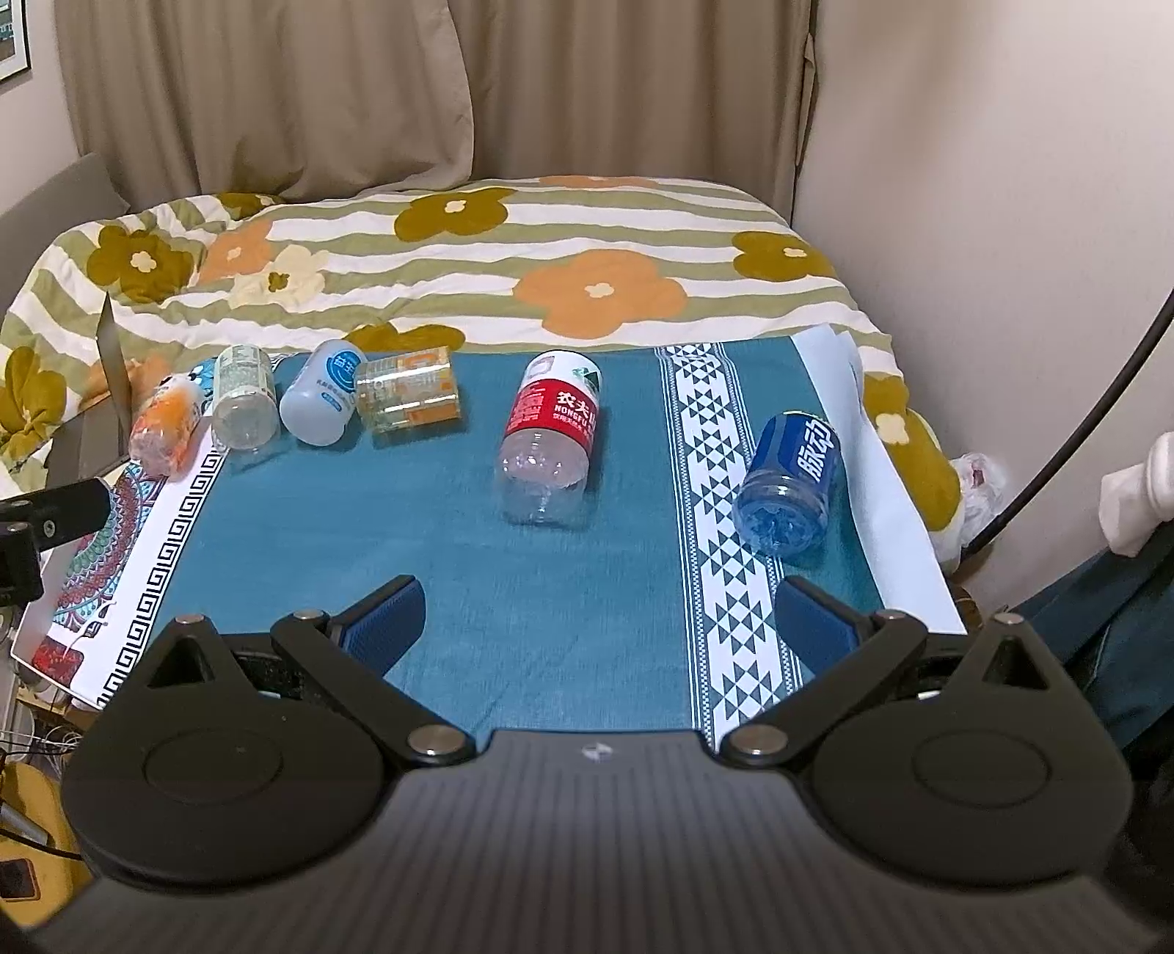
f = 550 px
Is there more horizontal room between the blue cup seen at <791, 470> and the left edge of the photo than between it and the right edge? Yes.
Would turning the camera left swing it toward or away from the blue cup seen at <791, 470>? Away from.
